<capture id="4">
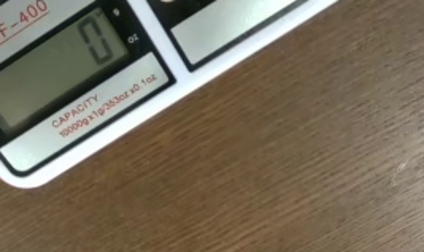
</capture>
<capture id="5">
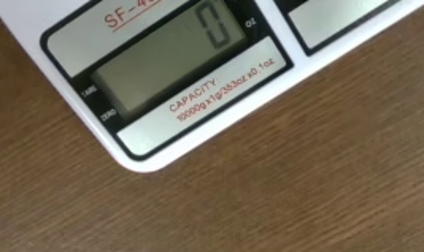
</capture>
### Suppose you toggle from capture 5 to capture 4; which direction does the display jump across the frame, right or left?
Left.

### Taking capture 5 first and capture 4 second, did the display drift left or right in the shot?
Left.

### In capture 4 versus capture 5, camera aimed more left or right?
Right.

